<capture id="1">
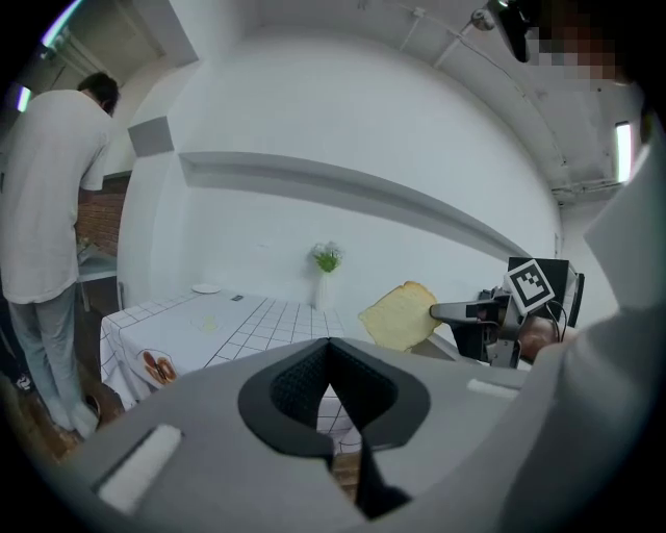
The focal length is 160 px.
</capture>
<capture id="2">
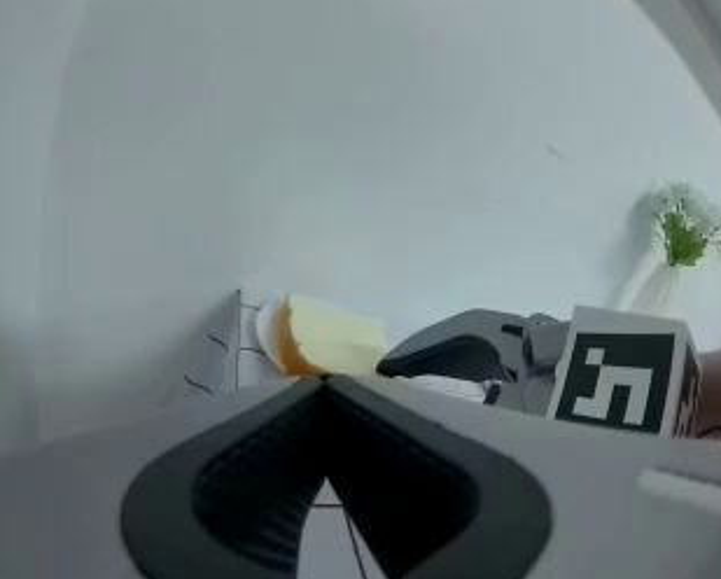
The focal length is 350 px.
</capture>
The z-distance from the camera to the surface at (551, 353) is 7.9 inches.
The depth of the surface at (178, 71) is 10.3 inches.
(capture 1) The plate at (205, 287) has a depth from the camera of 28.1 inches.
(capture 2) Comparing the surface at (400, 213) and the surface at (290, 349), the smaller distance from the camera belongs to the surface at (290, 349).
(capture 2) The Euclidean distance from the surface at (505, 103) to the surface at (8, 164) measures 20.5 inches.
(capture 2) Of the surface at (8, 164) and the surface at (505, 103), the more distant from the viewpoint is the surface at (505, 103).
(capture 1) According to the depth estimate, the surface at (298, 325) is 23.9 inches from the camera.
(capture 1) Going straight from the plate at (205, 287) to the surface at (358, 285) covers 34.0 inches.
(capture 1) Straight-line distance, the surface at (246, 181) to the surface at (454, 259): 58.9 inches.
